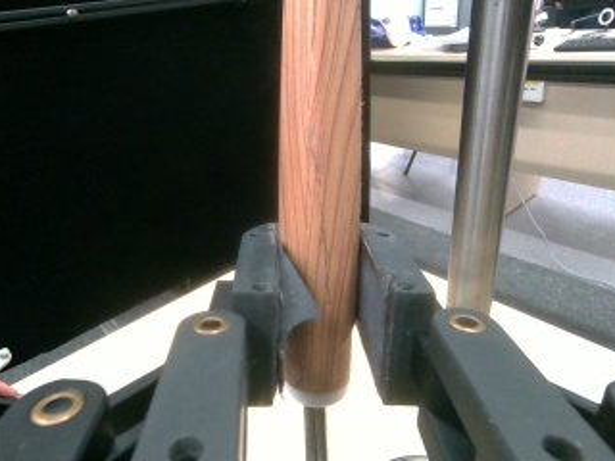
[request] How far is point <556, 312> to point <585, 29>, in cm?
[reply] 135.5 centimeters
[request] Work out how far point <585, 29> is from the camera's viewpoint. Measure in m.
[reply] 2.077 meters
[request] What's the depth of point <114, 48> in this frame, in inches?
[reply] 41.7 inches
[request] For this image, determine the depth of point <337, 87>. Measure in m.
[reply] 0.087 meters
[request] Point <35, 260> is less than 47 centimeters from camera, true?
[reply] No
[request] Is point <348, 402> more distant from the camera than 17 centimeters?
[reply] Yes
